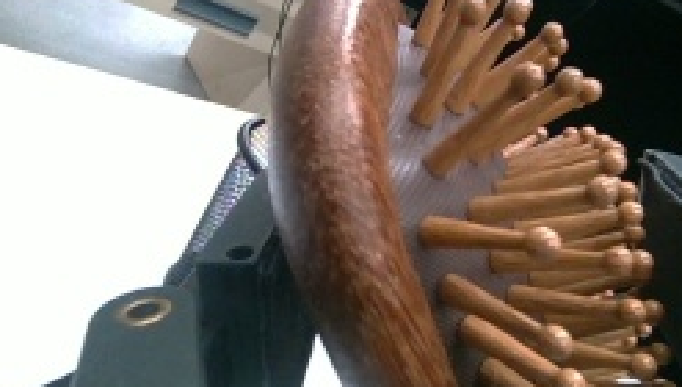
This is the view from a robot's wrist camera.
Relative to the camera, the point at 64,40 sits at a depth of 186.8 cm.
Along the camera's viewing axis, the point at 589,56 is 142.9 cm out.
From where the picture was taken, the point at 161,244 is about 35.4 cm away.
